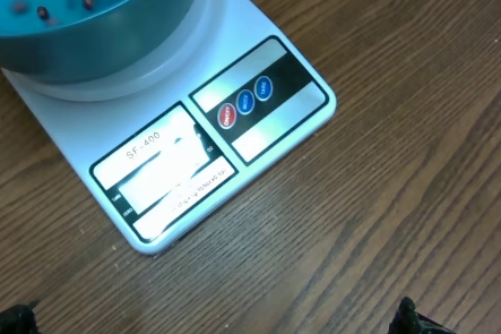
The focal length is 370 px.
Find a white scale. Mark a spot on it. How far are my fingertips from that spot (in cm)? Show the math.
Where the fingertips would meet: at (214, 327), depth ≈ 9.5 cm
White scale: at (167, 144), depth ≈ 21.4 cm
Forward = object depth - fingertip depth = 21.4 - 9.5 = 11.9 cm
Right of the fingertips ≈ -2.8 cm
Down from the fingertips ≈ -6.4 cm
Total distance = sqrt(forward^2 + right^2 + down^2) = sqrt(11.9^2 + (-2.8)^2 + (-6.4)^2) = 13.8 cm
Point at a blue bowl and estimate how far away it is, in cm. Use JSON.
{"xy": [100, 30], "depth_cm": 14.9}
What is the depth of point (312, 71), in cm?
22.5
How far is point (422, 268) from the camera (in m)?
0.211
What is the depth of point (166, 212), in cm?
20.7
